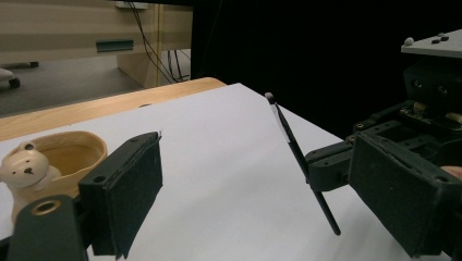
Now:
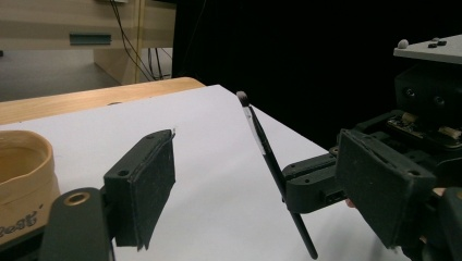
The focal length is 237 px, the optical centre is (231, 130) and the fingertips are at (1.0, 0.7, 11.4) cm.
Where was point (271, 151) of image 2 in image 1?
[295, 139]
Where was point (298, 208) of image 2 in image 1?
[319, 187]
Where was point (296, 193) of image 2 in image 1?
[318, 174]
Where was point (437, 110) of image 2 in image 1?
[443, 98]
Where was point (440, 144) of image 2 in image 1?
[446, 128]
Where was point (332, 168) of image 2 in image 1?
[348, 152]
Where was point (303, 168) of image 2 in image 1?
[323, 153]
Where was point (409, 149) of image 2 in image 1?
[418, 134]
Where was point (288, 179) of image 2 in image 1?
[310, 163]
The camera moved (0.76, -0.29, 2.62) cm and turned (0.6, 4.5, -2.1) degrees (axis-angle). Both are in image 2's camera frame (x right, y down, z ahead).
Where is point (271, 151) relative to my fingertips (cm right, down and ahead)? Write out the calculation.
Match in image 1: (295, 139)
Lens distortion: small
With the camera's turn undone = (295, 139) rotated by (-0.6, -4.5, 2.1) degrees = (275, 143)
Disparity in y = 143 - 151 = -8 px, too small to triangulate
Depth by eye ≈ 13.0 cm
Right of the camera = (x - centre x) · depth / focal length = (271 - 231) · 13.0 / 237 = 2.2 cm
Down from the camera = (y - centre y) · depth / focal length = (151 - 130) · 13.0 / 237 = 1.2 cm
Offset = (right, down, depth) - fingertips = (2.2, 1.2, 13.0) - (1.0, 0.7, 11.4) = (1.2, 0.5, 1.6) cm
Would the fingertips close on that exact spot? maybe
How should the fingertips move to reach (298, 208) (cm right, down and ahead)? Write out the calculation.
Match in image 1: (319, 187)
Lens distortion: small
With the camera's turn undone = (319, 187) rotated by (-0.6, -4.5, 2.1) degrees = (296, 191)
Disparity in y = 191 - 208 = -17 px
Pixels from centre = 191 - 130 = 61 px
Depth = (focal length · move down - pixels from centre · move ahead) / disparity = (237 · (-0.29) - 61 · 2.62) / (-17) = (-68.73 - 159.82) / (-17) = -228.55 / (-17) = 13.4 cm
Right of the camera = (x - centre x) · depth / focal length = (298 - 231) · 13.4 / 237 = 3.8 cm
Down from the camera = (y - centre y) · depth / focal length = (208 - 130) · 13.4 / 237 = 4.4 cm
Offset = (right, down, depth) - fingertips = (3.8, 4.4, 13.4) - (1.0, 0.7, 11.4) = (2.8, 3.7, 2.0) cm
Would the fingertips close on that exact spot? no
